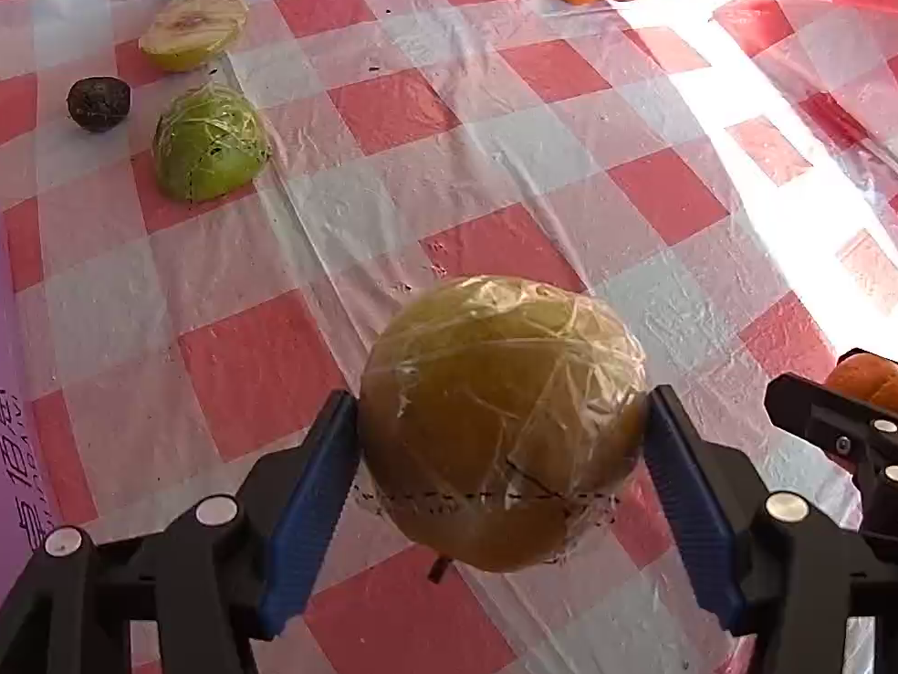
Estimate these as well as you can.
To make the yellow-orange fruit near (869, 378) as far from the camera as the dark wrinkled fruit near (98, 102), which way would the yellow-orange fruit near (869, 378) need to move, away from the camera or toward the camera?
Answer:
away from the camera
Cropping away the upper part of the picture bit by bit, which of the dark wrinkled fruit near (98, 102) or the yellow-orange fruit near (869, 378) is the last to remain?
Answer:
the yellow-orange fruit
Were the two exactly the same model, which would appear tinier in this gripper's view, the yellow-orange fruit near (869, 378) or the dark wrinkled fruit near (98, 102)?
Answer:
the dark wrinkled fruit
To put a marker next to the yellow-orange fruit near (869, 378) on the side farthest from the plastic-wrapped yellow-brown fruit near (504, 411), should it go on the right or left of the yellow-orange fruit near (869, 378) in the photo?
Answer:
right
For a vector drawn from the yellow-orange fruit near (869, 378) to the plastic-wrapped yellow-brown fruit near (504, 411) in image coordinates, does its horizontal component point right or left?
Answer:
left
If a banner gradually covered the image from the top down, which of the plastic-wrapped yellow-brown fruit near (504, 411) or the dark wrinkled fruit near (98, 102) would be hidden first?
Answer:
the dark wrinkled fruit
